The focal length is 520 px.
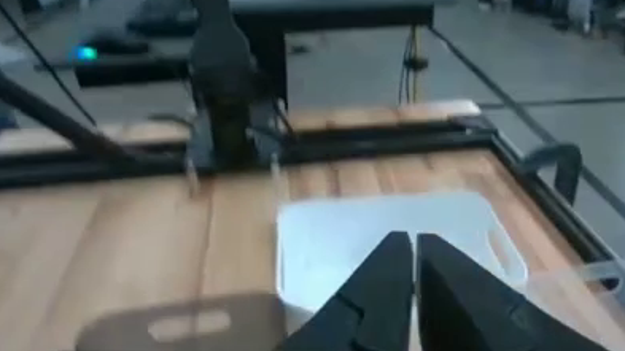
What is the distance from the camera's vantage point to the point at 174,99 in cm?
100.1

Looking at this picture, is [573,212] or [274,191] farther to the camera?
[274,191]

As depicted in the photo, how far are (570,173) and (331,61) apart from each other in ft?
10.55

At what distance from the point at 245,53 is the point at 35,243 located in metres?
0.32

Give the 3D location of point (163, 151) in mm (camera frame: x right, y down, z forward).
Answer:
(-201, -33, 731)

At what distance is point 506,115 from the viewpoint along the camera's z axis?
2933mm

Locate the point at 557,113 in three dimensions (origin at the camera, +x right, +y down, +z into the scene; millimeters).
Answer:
(1471, -372, 2929)

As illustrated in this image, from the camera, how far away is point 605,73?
3.48 meters

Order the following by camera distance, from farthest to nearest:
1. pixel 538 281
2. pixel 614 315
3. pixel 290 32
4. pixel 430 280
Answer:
1. pixel 290 32
2. pixel 614 315
3. pixel 538 281
4. pixel 430 280

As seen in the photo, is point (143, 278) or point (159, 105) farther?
point (159, 105)

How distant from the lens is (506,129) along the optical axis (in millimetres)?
2789

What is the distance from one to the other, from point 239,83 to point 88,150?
0.21m

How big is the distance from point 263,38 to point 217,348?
0.67m

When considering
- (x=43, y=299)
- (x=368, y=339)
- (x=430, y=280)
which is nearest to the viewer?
(x=368, y=339)

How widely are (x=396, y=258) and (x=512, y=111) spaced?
10.331 feet

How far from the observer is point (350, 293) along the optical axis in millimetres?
75

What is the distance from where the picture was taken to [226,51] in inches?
25.41

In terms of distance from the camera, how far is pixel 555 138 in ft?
8.70

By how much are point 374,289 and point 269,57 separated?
936 mm

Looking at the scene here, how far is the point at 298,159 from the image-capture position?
28.50 inches

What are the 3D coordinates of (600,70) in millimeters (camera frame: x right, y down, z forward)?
(2124, -775, 3548)

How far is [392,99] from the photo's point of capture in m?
3.08

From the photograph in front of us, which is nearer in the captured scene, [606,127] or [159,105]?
[159,105]
